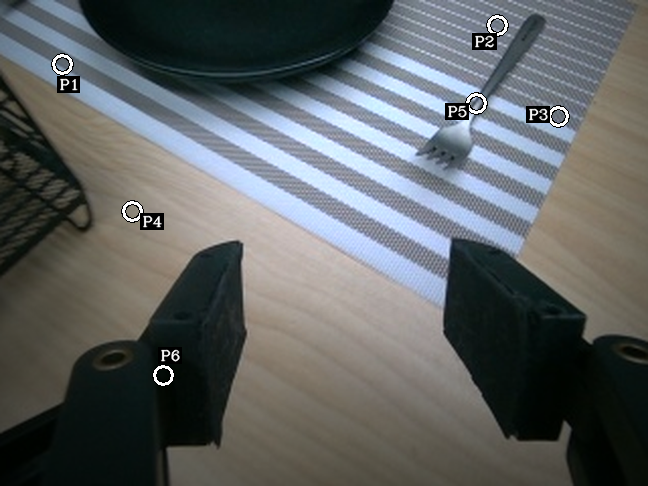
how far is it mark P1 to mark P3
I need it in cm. 31.8 cm.
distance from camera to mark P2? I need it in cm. 31.6 cm.
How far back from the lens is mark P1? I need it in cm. 27.9 cm.
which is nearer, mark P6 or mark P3 Mark P6.
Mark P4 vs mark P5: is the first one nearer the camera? Yes.
